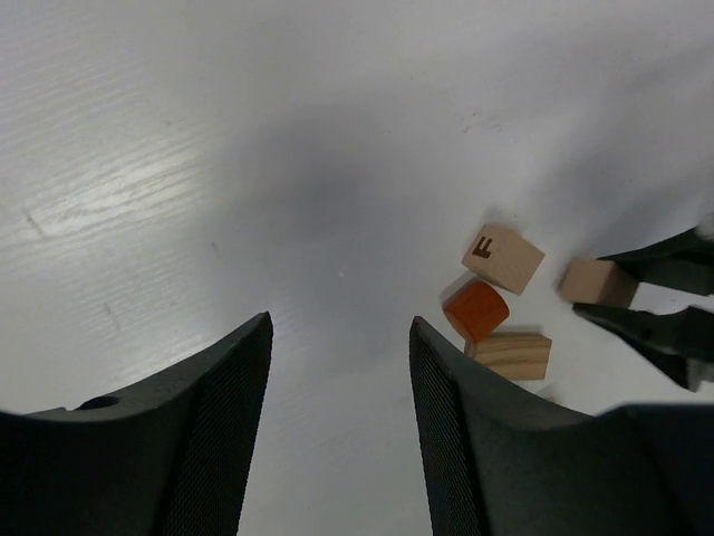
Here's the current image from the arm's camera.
sideways move to the reddish-brown block located at (476,309) ... right: 8 centimeters
sideways move to the tan cube located at (502,256) ... right: 9 centimeters
the tan cube located at (502,256) forward separation from the gripper tips along the gripper's pointing direction ... 9 centimeters
